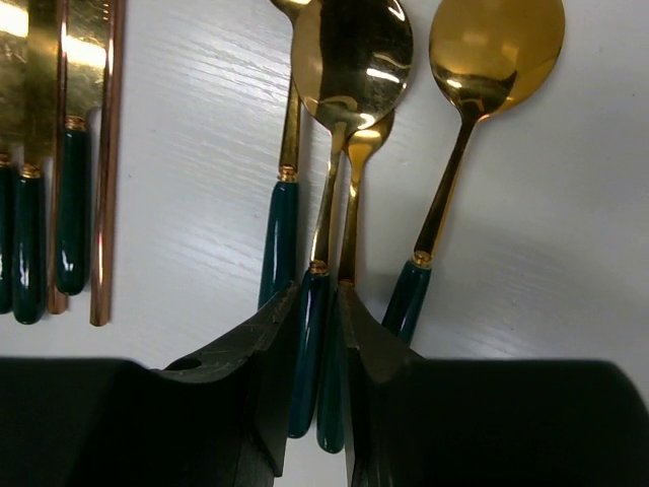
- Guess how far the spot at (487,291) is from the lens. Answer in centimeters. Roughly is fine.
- about 15 cm
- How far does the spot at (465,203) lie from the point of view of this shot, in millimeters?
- about 146 mm
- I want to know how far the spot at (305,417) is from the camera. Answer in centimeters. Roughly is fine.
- about 18 cm
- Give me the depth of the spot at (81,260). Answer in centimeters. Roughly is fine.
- about 19 cm
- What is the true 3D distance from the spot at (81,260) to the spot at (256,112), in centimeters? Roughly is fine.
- about 11 cm
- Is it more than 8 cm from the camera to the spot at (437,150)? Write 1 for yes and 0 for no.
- 1
